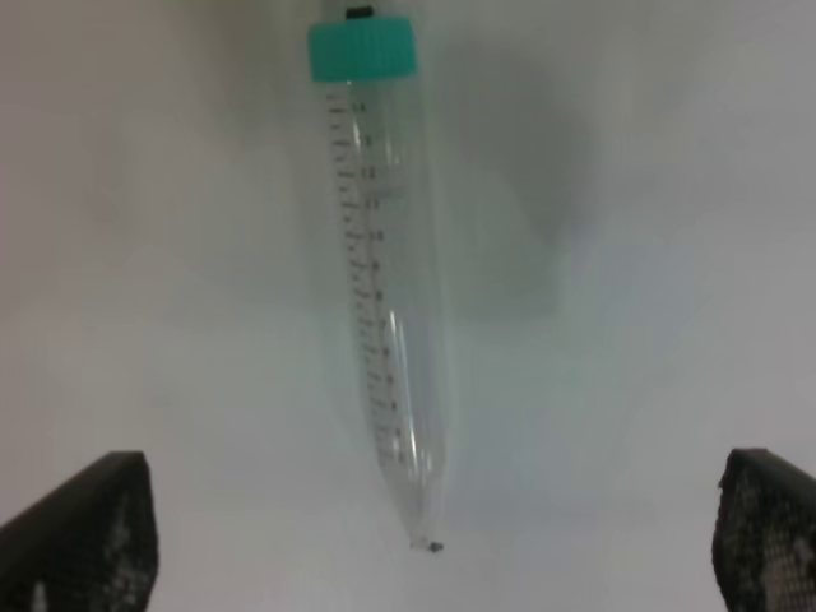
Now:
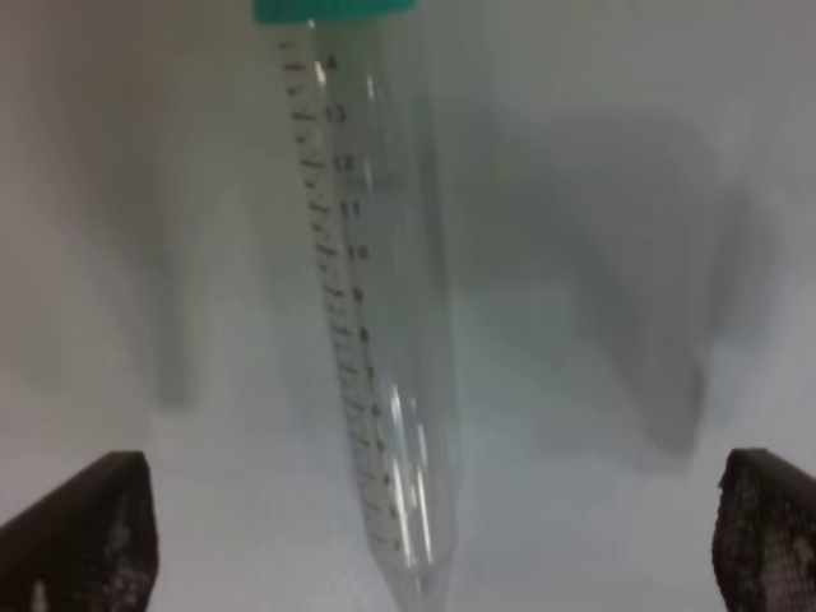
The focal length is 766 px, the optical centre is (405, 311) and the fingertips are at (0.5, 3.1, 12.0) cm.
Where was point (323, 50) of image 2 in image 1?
[356, 100]
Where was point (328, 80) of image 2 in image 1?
[359, 119]
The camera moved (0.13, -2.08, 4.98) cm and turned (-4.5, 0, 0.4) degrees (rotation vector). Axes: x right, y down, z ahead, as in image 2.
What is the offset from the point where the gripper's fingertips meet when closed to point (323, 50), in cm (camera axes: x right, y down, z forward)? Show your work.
Same point in image 1: (356, 100)
Lens distortion: small
With the camera's turn undone = (356, 100) rotated by (4.5, 0, -0.4) degrees = (353, 34)
Parallax in x = 353 − 323 = 30 px
Pixels from centre = 353 − 405 = -52 px
Depth = (focal length × move right − pixels from centre × move ahead) ÷ parallax = (766 × 0.13 − (-52) × 4.98) ÷ 30 = (99.58 − (-258.96)) ÷ 30 = 358.54 ÷ 30 = 12.0 cm
Right of the camera = (x − centre x) × depth ÷ focal length = (323 − 405) × 12.0 ÷ 766 = -1.3 cm
Down from the camera = (y − centre y) × depth ÷ focal length = (50 − 311) × 12.0 ÷ 766 = -4.1 cm
From the fingertips = (right, down, depth) − fingertips = (-1.3, -4.1, 12.0) − (0.5, 3.1, 12.0) = (-1.8, -7.2, 0.0) cm
Between the fingers? no
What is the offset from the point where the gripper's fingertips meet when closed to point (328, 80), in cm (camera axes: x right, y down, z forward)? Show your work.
Same point in image 1: (359, 119)
Lens distortion: small
With the camera's turn undone = (359, 119) rotated by (4.5, 0, -0.4) degrees = (356, 54)
Parallax in x = 356 − 328 = 28 px
Pixels from centre = 356 − 405 = -49 px
Depth = (focal length × move right − pixels from centre × move ahead) ÷ parallax = (766 × 0.13 − (-49) × 4.98) ÷ 28 = (99.58 − (-244.02)) ÷ 28 = 343.6 ÷ 28 = 12.3 cm
Right of the camera = (x − centre x) × depth ÷ focal length = (328 − 405) × 12.3 ÷ 766 = -1.2 cm
Down from the camera = (y − centre y) × depth ÷ focal length = (80 − 311) × 12.3 ÷ 766 = -3.7 cm
From the fingertips = (right, down, depth) − fingertips = (-1.2, -3.7, 12.3) − (0.5, 3.1, 12.0) = (-1.7, -6.8, 0.3) cm
Between the fingers? no
